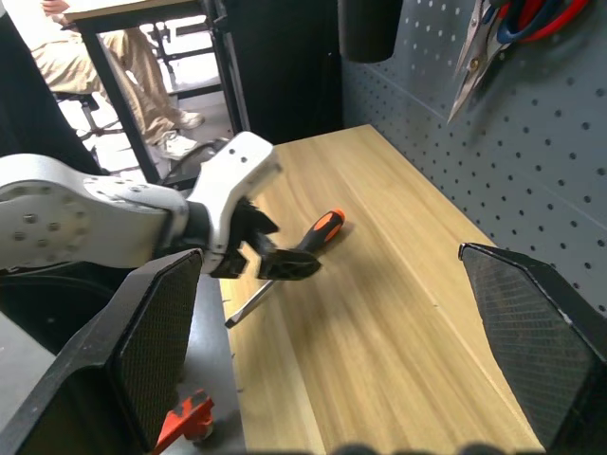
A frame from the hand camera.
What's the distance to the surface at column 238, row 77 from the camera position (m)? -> 0.708 m
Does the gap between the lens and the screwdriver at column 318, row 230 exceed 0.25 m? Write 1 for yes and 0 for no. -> 1
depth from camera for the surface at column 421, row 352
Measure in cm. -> 30.8 cm
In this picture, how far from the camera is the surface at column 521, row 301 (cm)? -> 7.7 cm
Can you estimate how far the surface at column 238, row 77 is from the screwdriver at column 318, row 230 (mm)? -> 441 mm
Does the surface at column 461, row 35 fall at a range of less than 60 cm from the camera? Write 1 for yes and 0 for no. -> 1
